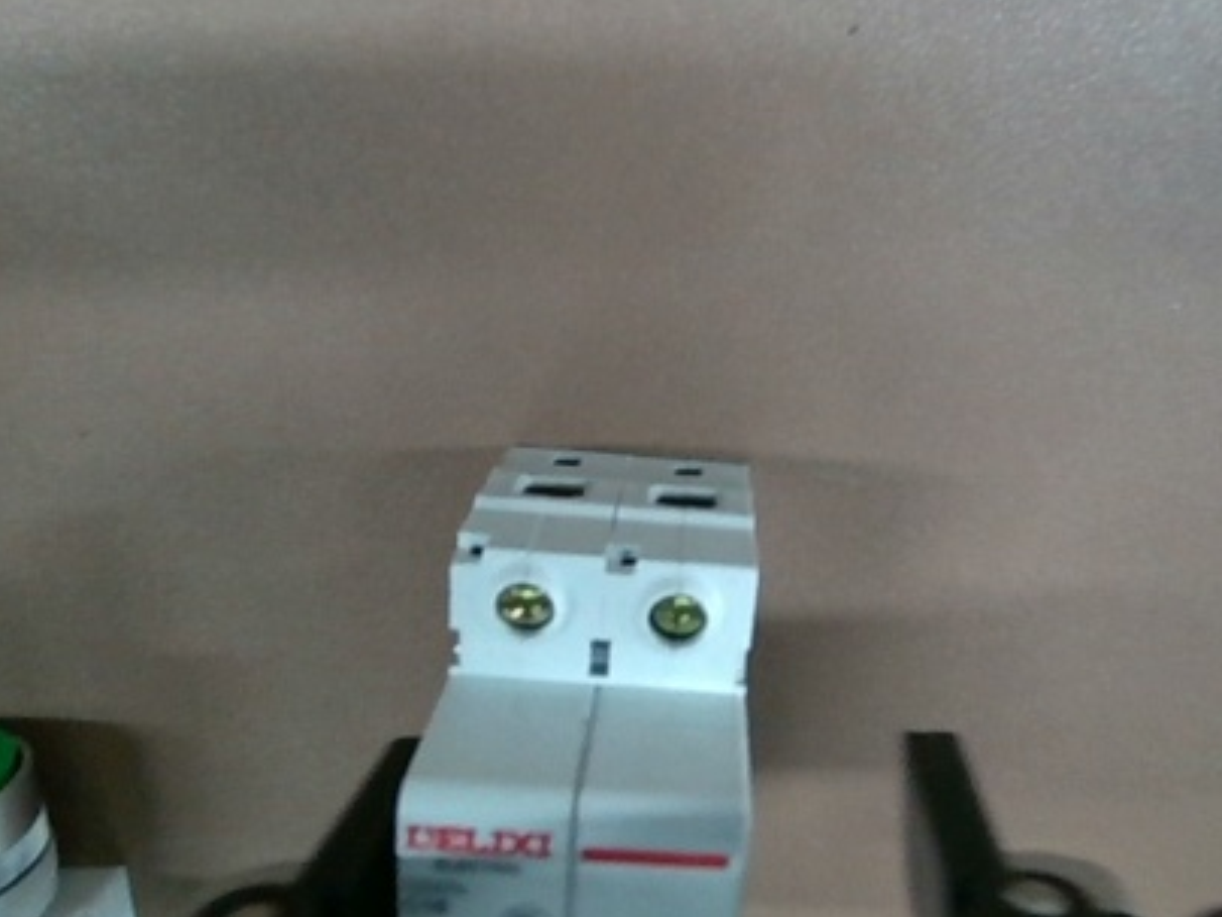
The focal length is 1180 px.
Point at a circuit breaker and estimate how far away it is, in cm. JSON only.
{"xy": [582, 809], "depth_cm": 12.0}
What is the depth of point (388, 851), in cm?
12.9
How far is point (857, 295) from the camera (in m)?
0.17
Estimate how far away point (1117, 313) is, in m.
0.17
